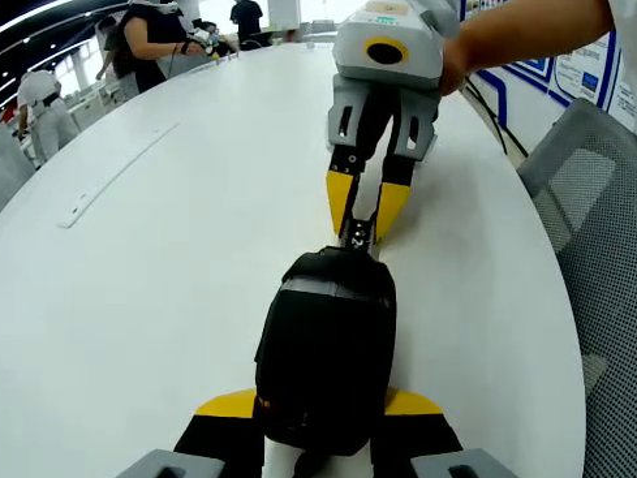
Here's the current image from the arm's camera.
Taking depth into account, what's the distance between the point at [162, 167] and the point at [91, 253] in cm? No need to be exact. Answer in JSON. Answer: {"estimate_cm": 16}
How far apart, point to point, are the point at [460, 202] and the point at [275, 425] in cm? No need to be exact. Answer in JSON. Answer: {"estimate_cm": 25}
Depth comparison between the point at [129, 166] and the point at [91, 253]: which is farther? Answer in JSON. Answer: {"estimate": "point at [129, 166]"}
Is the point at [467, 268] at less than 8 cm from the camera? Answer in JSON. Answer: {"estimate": false}
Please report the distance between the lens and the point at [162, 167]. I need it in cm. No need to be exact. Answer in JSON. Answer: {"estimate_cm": 34}
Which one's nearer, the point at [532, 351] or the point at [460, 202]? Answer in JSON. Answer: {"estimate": "point at [532, 351]"}
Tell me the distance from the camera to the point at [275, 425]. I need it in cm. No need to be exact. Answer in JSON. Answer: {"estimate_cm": 8}
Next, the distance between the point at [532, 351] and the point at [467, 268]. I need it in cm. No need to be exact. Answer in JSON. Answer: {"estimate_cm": 8}
